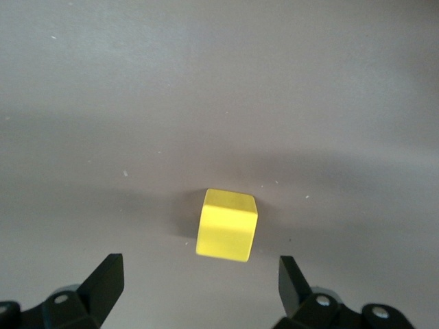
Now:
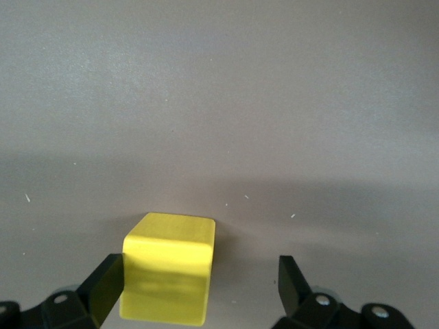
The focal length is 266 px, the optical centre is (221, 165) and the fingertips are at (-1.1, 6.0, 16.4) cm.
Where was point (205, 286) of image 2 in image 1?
[250, 238]
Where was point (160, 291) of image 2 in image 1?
[222, 240]
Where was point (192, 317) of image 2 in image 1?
[240, 256]
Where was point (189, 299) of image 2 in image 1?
[239, 246]
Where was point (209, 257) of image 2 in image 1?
[255, 221]
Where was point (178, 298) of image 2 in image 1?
[232, 245]
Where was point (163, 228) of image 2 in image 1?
[224, 200]
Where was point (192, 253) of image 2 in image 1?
[244, 218]
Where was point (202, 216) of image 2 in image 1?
[245, 193]
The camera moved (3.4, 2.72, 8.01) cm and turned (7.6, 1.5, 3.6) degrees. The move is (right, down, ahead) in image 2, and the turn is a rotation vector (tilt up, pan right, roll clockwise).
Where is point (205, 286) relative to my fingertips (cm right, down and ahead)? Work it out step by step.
In image 1: (250, 238)
Lens distortion: small
Without the rotation = (250, 238) rotated by (-7.6, -1.5, -3.6) degrees = (250, 275)
Disparity in x = 250 - 205 = 45 px
Pixels from centre = 250 - 221 = 29 px
Depth = (focal length * move right - pixels from centre * move ahead) / disparity = (266 * 3.4 - 29 * 8.01) / 45 = (904.4 - 232.29) / 45 = 672.11 / 45 = 14.9 cm
Right of the camera = (x - centre x) * depth / focal length = (205 - 221) * 14.9 / 266 = -0.9 cm
Down from the camera = (y - centre y) * depth / focal length = (286 - 165) * 14.9 / 266 = 6.8 cm
From the fingertips = (right, down, depth) - fingertips = (-0.9, 6.8, 14.9) - (-1.1, 6.0, 16.4) = (0.2, 0.8, -1.5) cm
Between the fingers? yes
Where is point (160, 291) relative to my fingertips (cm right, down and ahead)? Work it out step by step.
In image 1: (222, 240)
Lens distortion: small
Without the rotation = (222, 240) rotated by (-7.6, -1.5, -3.6) degrees = (221, 280)
Disparity in x = 221 - 160 = 61 px
Pixels from centre = 221 - 221 = 0 px
Depth = (focal length * move right - pixels from centre * move ahead) / disparity = (266 * 3.4 - 0 * 8.01) / 61 = (904.4 - 0) / 61 = 904.4 / 61 = 14.8 cm
Right of the camera = (x - centre x) * depth / focal length = (160 - 221) * 14.8 / 266 = -3.4 cm
Down from the camera = (y - centre y) * depth / focal length = (291 - 165) * 14.8 / 266 = 7.0 cm
From the fingertips = (right, down, depth) - fingertips = (-3.4, 7.0, 14.8) - (-1.1, 6.0, 16.4) = (-2.3, 1.0, -1.6) cm
Between the fingers? maybe
